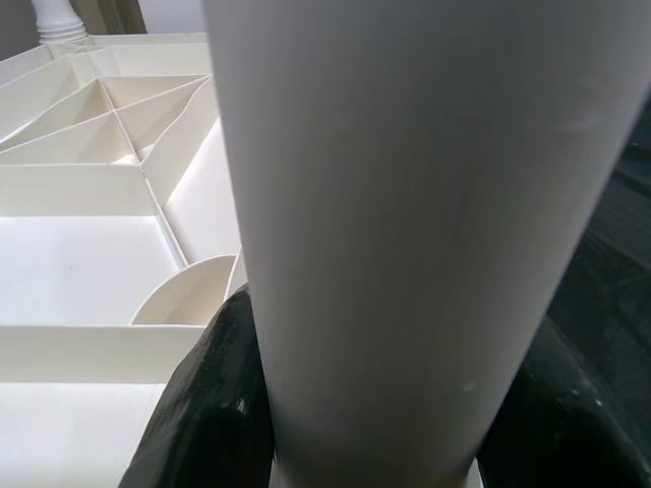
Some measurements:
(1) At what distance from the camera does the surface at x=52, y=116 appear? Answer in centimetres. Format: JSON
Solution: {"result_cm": 31}
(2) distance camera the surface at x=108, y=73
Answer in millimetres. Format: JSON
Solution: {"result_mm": 387}
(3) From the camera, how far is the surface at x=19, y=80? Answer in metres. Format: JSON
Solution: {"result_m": 0.37}
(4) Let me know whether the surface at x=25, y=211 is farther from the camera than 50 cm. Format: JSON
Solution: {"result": false}
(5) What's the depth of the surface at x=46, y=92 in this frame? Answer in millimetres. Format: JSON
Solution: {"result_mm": 365}
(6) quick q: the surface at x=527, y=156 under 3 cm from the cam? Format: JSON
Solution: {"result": false}
